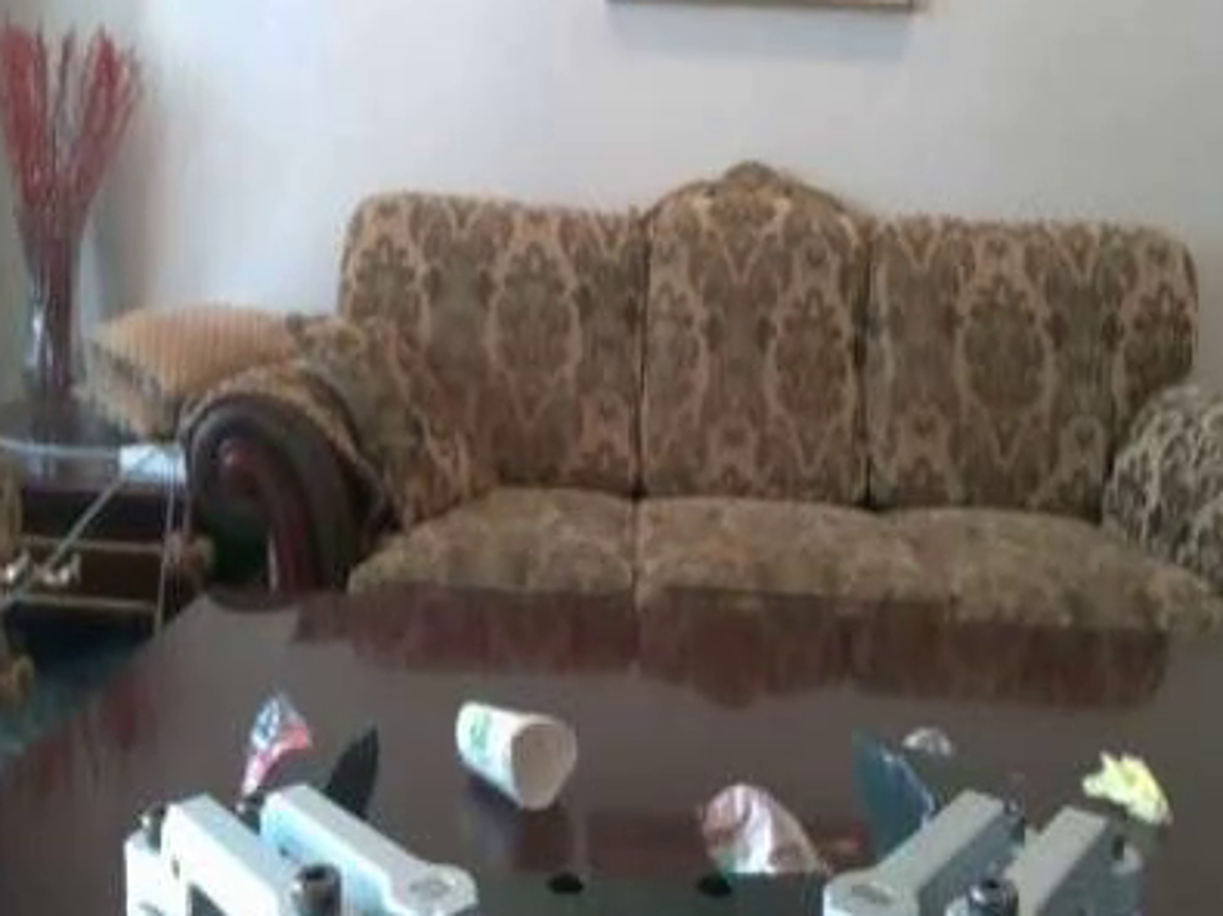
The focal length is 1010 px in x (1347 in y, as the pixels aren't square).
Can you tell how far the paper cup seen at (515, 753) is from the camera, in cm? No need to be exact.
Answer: Estimated at 91 centimeters.
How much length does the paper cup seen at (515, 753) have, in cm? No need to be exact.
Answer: Roughly 12 centimeters.
